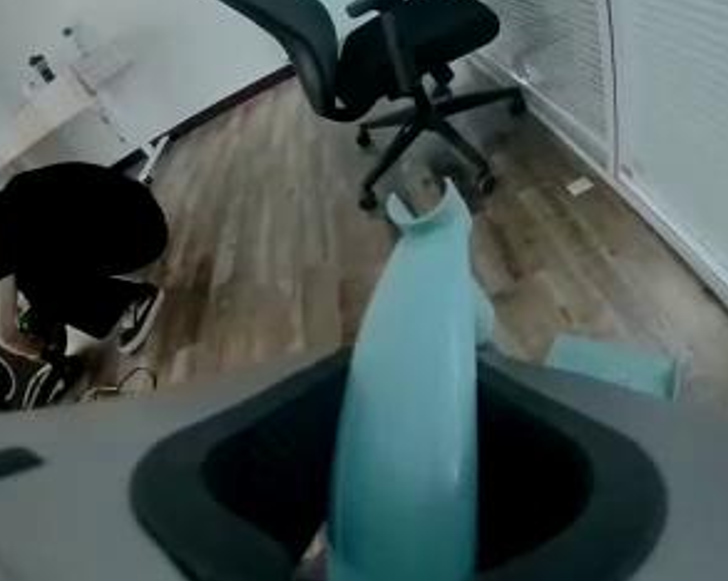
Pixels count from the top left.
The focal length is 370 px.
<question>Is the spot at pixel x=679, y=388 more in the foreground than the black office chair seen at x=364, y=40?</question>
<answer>Yes.</answer>
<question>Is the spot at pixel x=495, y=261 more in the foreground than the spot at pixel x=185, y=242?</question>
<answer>Yes.</answer>
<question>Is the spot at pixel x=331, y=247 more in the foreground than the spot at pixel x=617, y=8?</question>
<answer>No.</answer>
